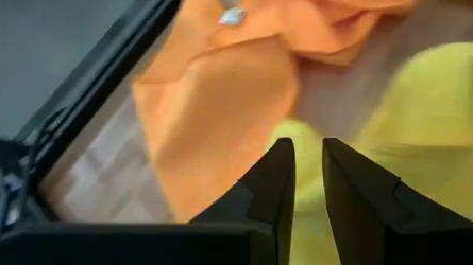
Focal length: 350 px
Distance from the claw tips to the orange towel seen at (222,100) is estimated at 7 inches.
